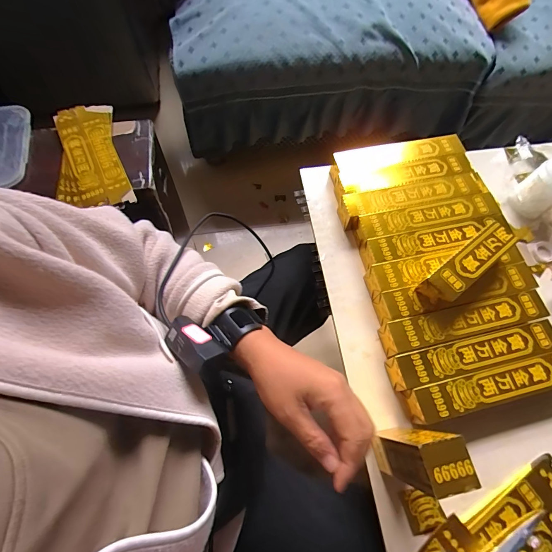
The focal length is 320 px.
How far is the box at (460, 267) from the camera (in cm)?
45.0
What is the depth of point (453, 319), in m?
0.441
